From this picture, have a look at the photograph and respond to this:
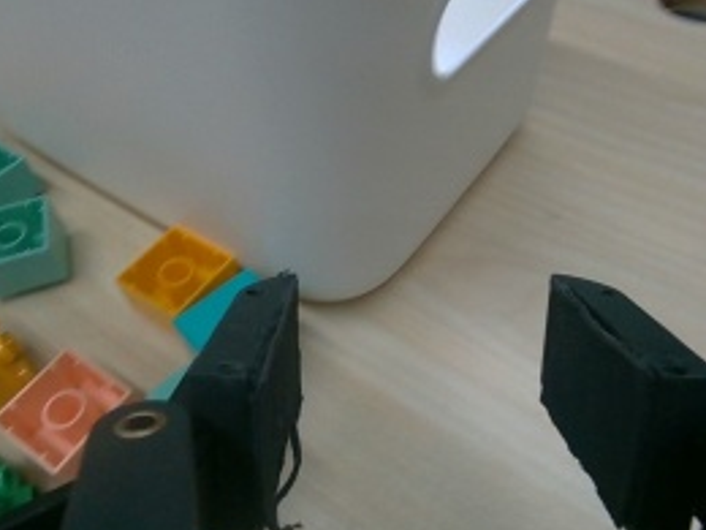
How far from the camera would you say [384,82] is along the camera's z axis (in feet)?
0.493

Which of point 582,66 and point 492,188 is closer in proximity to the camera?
point 492,188

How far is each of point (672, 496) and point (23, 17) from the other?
21.2 centimetres

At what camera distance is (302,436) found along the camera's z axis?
19.7 centimetres

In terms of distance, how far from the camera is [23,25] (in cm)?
19.2

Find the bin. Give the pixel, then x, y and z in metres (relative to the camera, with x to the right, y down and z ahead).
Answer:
(205,77), at (-0.037, -0.047, 0.151)

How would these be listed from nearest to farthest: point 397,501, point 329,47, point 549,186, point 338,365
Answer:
1. point 329,47
2. point 397,501
3. point 338,365
4. point 549,186

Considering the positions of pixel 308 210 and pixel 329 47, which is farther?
pixel 308 210

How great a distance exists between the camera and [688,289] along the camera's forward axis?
225 millimetres

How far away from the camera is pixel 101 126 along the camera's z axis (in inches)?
8.32

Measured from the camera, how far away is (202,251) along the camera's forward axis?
0.742 feet

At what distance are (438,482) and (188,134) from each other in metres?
0.132

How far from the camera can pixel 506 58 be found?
0.212m

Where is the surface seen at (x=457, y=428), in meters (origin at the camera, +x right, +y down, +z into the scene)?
(0.035, 0.055, 0.195)

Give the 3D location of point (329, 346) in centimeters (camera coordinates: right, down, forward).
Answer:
(-0.8, 3.0, 21.9)

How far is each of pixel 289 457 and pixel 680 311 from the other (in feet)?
0.507

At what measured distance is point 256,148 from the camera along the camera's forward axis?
16.5 centimetres

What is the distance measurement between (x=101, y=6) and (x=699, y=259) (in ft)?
0.751
